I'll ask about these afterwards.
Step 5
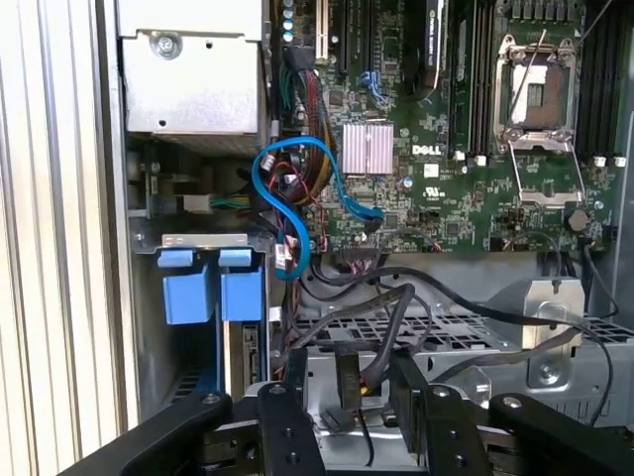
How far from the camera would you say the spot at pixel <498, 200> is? About 366 millimeters
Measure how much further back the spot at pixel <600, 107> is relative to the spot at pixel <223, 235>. About 153 millimeters
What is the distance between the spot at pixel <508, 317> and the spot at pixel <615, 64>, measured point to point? About 261 millimeters
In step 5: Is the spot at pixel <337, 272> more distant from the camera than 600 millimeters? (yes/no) No
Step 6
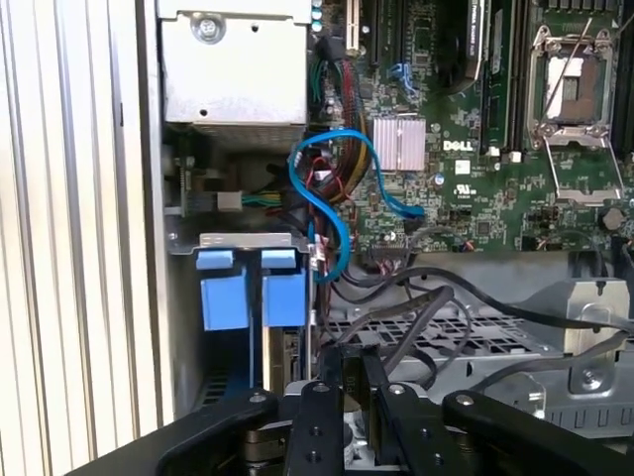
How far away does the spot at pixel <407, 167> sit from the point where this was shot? About 324 millimeters
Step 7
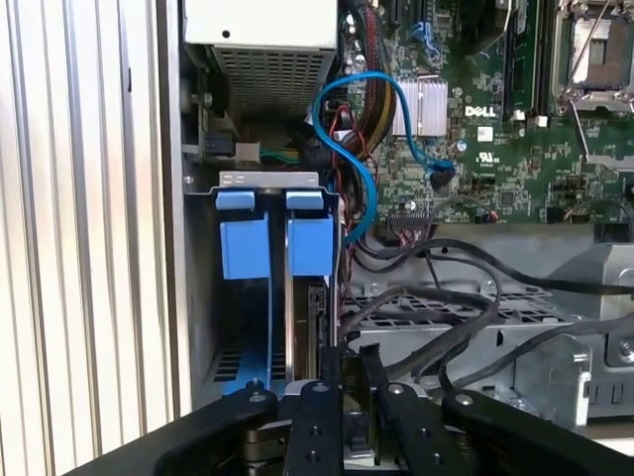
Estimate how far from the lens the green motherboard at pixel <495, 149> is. About 327 millimeters
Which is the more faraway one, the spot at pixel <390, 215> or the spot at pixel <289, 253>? The spot at pixel <390, 215>
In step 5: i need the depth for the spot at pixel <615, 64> About 357 millimeters
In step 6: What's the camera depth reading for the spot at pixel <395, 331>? About 328 millimeters
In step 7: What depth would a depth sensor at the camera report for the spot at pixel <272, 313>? About 224 millimeters
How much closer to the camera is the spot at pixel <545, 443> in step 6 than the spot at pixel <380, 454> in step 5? 161 millimeters
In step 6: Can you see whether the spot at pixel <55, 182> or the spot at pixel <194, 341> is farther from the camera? The spot at pixel <55, 182>
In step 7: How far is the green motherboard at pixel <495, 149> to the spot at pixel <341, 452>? About 311 millimeters
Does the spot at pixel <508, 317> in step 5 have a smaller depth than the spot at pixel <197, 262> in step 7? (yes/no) No
